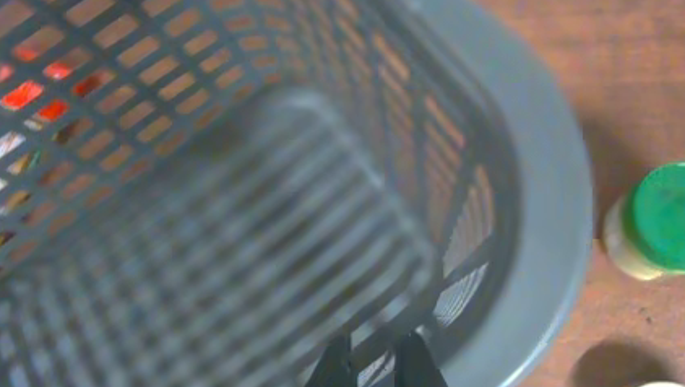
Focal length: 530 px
Query: Give the pixel coordinates of a green-lidded jar. (Use 'none' if it's out of view.)
Result: column 677, row 217
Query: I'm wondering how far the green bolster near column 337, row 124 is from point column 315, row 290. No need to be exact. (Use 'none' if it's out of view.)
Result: none
